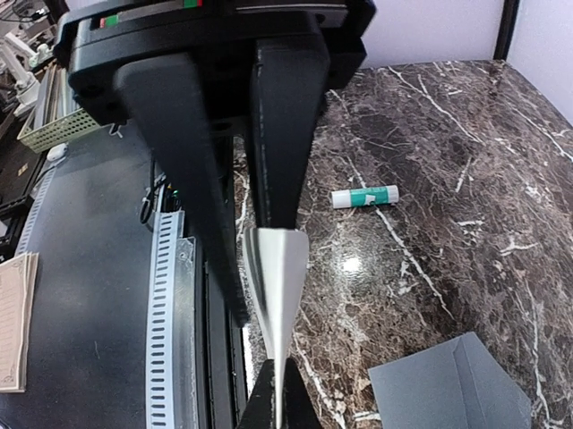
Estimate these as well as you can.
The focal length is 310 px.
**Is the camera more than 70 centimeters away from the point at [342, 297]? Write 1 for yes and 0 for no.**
0

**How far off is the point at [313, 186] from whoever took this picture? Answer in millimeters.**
440

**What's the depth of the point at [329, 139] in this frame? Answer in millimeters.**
489

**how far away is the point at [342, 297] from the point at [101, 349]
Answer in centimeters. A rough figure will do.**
32

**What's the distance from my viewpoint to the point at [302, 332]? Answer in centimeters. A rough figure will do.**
33

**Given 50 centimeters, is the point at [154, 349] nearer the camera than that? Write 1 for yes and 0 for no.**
1

